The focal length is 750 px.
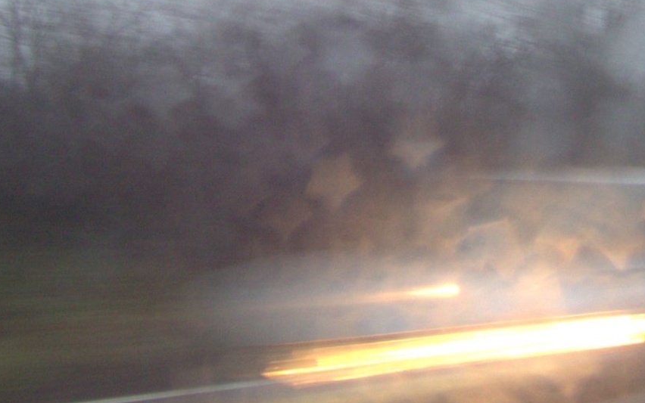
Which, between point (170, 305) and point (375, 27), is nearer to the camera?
point (170, 305)

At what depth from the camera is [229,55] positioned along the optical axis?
10.2m

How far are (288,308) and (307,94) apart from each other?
3313 millimetres

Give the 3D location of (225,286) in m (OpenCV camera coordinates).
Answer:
(-1.18, 1.00, 9.08)

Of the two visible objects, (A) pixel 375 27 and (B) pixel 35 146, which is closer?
(B) pixel 35 146

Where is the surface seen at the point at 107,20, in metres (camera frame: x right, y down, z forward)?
(-2.87, -2.33, 9.93)

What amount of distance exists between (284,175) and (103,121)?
2519 millimetres

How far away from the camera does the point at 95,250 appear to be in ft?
29.6

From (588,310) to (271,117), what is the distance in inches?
263

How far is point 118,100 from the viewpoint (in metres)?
10.5

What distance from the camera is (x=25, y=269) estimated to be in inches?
330

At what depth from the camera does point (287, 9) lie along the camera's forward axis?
13035mm

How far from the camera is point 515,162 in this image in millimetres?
13661

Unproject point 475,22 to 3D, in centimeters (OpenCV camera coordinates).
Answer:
(298, -336, 1443)

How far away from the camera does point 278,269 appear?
32.0 ft

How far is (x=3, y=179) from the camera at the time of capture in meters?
9.49

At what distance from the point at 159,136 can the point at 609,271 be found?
6.82 meters

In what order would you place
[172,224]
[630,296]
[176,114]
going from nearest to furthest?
[630,296], [172,224], [176,114]

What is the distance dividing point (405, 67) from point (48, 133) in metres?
5.55

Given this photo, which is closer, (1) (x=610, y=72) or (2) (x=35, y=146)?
(2) (x=35, y=146)

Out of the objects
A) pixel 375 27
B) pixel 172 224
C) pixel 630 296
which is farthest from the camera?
pixel 375 27

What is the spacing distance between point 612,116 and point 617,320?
1160cm

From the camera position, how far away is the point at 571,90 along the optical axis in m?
14.6
